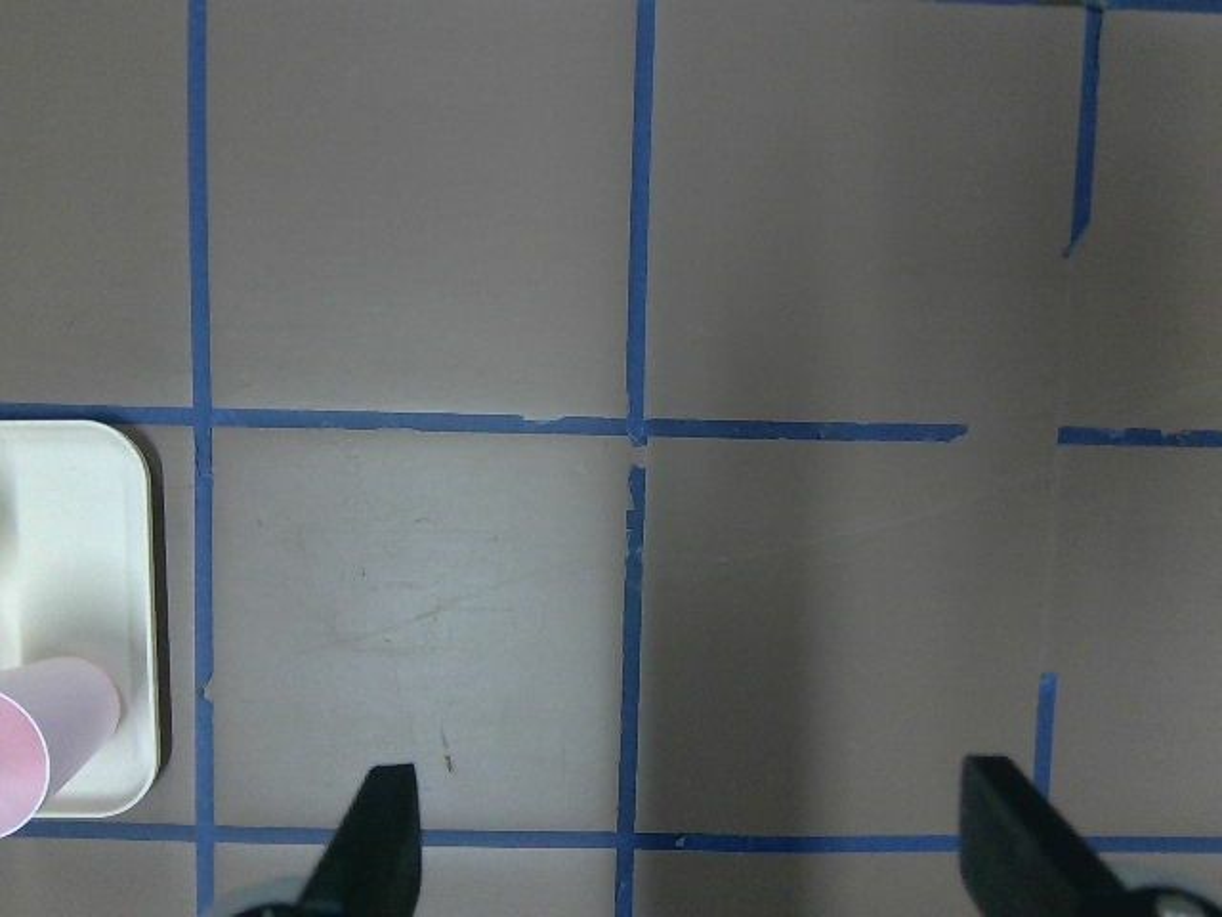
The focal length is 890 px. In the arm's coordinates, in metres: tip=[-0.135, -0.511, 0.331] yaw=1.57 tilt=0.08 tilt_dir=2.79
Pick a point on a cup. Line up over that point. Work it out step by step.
Cup: pixel (58, 702)
Where the gripper would land: (626, 543)
Gap right in the picture ≈ -0.288 m
Gap up in the picture ≈ -0.067 m
Picture right, in the arm's axes = (cos(yaw), sin(yaw)) = (cos(1.57), sin(1.57)) = (0.001, 1.000)
Picture up, in the arm's axes = (-sin(yaw), cos(yaw)) = (-1.000, 0.001)
Move = gap right * picture right + gap up * picture up = -0.288 * (0.001, 1.000) + (-0.067) * (-1.000, 0.001) = (0.067, -0.288) m
Goal = tip + move = (-0.135, -0.511) + (0.067, -0.288) = (-0.068, -0.799) m
Distance to move = sqrt(0.067^2 + (-0.288)^2) = 0.296 m
Lined up already (within 0.02 m)? 0.296 >= 0.02, so no
